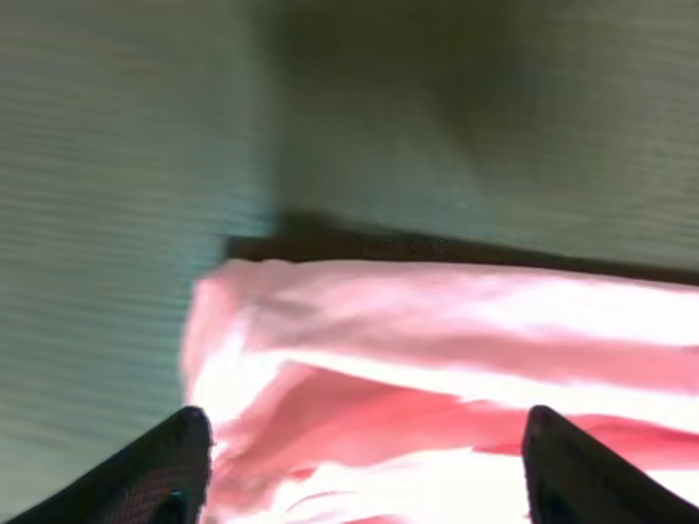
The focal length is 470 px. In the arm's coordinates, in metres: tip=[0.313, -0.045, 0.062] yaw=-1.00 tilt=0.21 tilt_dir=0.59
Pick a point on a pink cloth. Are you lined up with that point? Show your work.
Pink cloth: at (370, 368)
Going straight down, the gripper lands at: (356, 325)
Offset right in the picture ~ 0.005 m
Offset up in the picture ~ -0.015 m
Picture right, in the arm's axes = (cos(yaw), sin(yaw)) = (cos(-1.00), sin(-1.00)) = (0.540, -0.841)
Picture up, in the arm's axes = (-sin(yaw), cos(yaw)) = (0.841, 0.540)
Move = offset right * picture right + offset up * picture up = 0.005 * (0.540, -0.841) + (-0.015) * (0.841, 0.540) = (-0.010, -0.012) m
Goal = tip + move = (0.313, -0.045) + (-0.010, -0.012) = (0.303, -0.057) m
Length of the move = sqrt((-0.010)**2 + (-0.012)**2) = 0.016 m
Lined up (within 0.02 m)? 0.016 < 0.02, so yes
